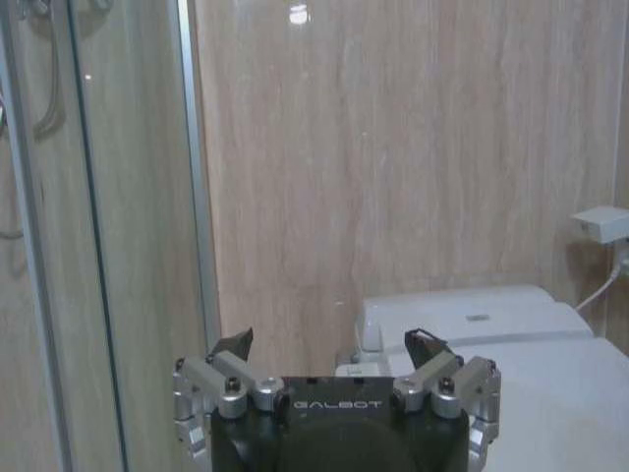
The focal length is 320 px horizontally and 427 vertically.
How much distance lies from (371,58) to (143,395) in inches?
29.38

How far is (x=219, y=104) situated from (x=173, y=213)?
23.9 cm

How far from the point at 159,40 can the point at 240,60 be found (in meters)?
0.183

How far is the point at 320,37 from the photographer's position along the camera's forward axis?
0.782m

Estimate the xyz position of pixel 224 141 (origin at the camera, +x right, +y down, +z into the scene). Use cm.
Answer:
(-23.6, -19.4, 81.7)

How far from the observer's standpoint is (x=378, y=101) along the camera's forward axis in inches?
31.18

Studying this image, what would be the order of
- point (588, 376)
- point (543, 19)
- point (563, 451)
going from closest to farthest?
point (563, 451), point (588, 376), point (543, 19)

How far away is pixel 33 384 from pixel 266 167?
30.63 inches

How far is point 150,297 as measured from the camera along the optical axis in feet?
2.200

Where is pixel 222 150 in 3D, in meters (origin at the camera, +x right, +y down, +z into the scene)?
(-0.242, -0.176, 0.819)

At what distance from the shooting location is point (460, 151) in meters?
0.805

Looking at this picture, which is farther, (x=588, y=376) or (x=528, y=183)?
(x=528, y=183)

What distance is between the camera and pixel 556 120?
795 mm

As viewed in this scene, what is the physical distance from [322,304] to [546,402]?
0.507 m

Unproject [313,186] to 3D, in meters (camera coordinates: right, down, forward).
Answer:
(-0.010, -0.107, 0.819)

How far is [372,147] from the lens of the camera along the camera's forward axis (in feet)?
2.642

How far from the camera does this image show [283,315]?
0.857 m

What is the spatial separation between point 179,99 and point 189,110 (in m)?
0.028

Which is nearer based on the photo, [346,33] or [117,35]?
[117,35]

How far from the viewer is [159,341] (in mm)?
696

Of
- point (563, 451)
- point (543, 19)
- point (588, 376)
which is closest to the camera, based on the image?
point (563, 451)

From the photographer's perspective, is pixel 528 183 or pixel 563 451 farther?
pixel 528 183

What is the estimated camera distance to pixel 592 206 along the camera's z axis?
0.816m
